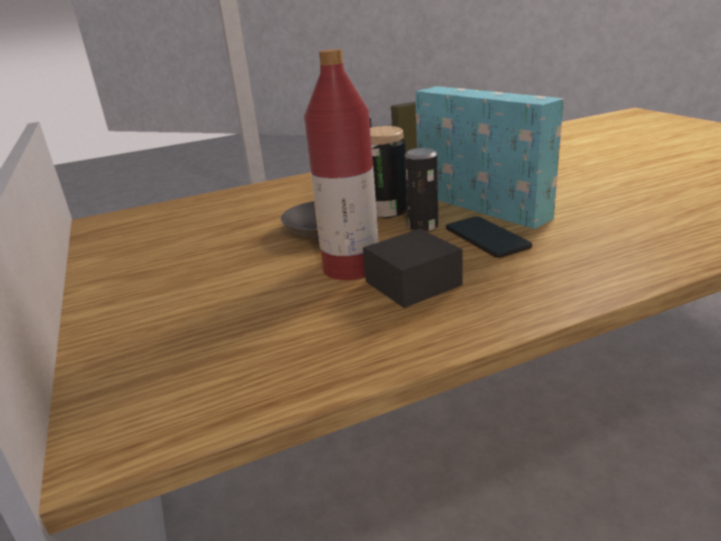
Looking at the bottle seen at 341,169 and the box seen at 494,151, the camera sits closer to the bottle.
Looking at the point at 343,270 and the point at 503,197, what sits nearer the lens is the point at 343,270.
Of the point at 342,150 and the point at 431,176, the one sitting further away is the point at 431,176.
